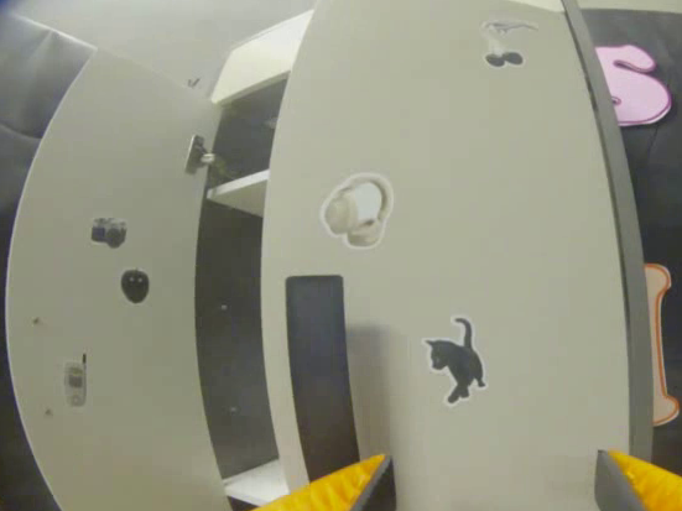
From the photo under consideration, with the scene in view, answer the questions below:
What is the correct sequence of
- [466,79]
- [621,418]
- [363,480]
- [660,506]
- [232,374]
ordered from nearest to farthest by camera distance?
1. [660,506]
2. [363,480]
3. [621,418]
4. [466,79]
5. [232,374]

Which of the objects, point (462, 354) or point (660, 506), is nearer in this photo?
point (660, 506)

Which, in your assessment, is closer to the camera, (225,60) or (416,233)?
(416,233)

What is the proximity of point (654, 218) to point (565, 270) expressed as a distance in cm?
44.0

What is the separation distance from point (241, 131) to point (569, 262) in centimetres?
53.8

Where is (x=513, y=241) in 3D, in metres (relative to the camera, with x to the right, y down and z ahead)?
(0.114, -0.012, 0.246)

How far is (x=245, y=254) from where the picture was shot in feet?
1.995

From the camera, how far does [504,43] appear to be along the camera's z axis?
28.5 cm

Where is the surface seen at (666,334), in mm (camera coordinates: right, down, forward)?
(510, 139, 461)

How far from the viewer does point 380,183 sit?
256 mm

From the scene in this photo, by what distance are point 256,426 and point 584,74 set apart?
0.647 m

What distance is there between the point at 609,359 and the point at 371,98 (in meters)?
0.279

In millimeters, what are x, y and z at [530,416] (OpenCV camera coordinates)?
(120, 123, 221)

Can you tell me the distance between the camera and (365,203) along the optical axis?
0.254 m

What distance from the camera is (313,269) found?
0.244m

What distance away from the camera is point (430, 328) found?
0.237 metres

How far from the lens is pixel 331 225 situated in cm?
25.1

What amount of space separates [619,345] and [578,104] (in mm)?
233

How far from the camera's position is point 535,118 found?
0.267 metres

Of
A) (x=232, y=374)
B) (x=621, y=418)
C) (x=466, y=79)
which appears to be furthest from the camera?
(x=232, y=374)

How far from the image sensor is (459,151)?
261 mm

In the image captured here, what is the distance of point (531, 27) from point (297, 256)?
12.50 inches

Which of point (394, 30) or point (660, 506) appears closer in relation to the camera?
point (660, 506)
